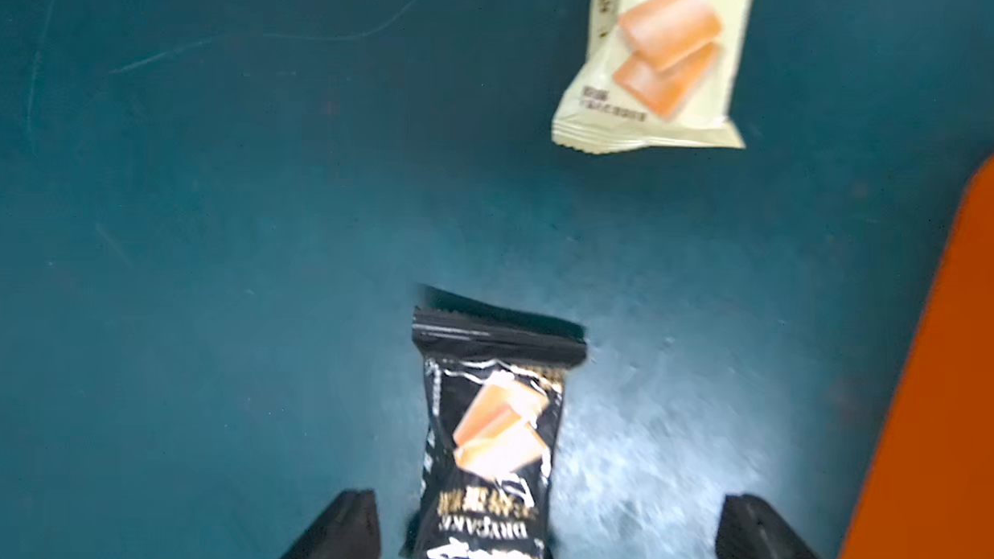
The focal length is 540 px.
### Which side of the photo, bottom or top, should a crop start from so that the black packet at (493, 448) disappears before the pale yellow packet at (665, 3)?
bottom

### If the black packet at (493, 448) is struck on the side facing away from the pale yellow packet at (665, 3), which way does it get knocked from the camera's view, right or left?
right

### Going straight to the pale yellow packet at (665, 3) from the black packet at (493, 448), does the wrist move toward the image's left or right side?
right

